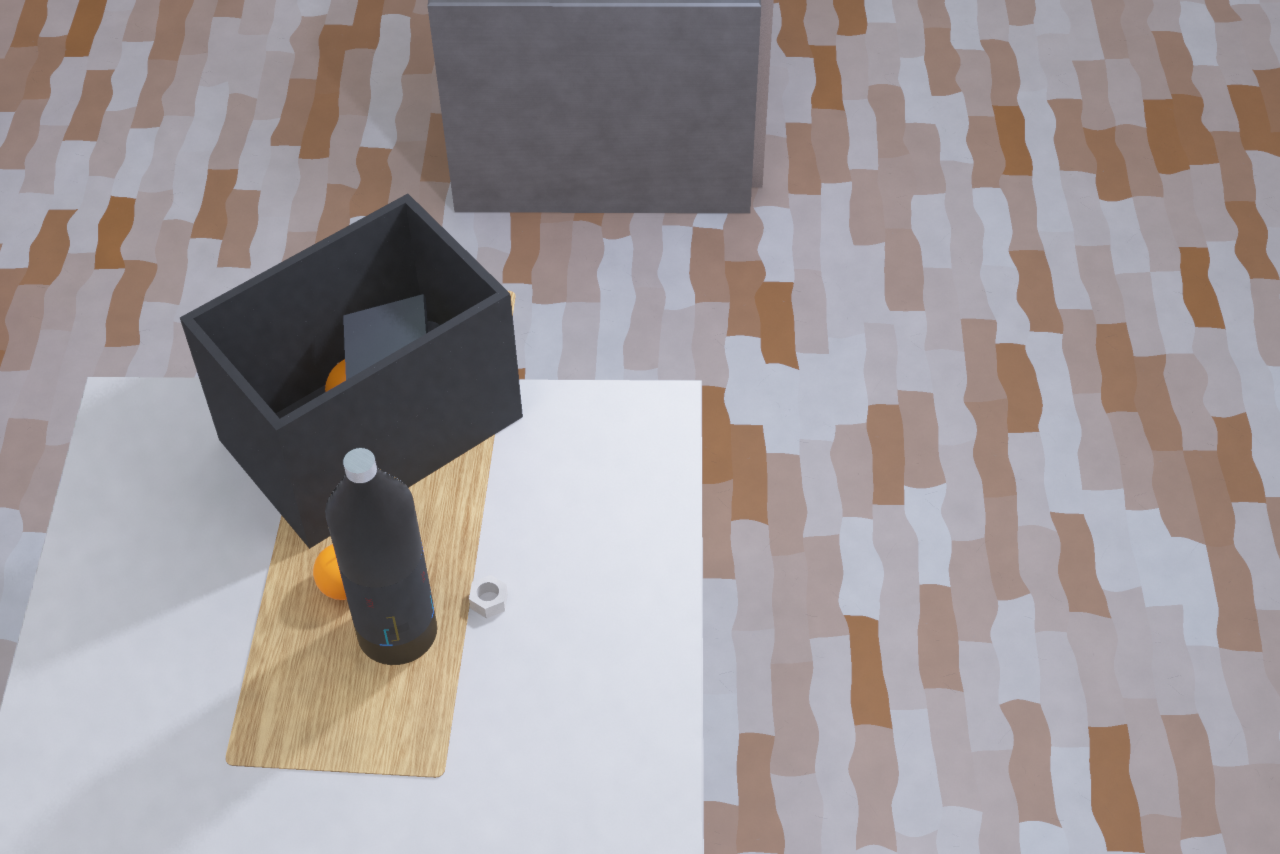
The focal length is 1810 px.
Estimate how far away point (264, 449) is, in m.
1.96
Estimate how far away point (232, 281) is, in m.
3.28
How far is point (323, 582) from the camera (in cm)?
196.4
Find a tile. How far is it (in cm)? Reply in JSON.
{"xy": [382, 332], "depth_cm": 206.4}
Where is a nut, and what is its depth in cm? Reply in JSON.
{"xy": [486, 587], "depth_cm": 199.9}
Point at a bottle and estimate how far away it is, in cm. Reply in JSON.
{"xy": [381, 561], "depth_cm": 179.1}
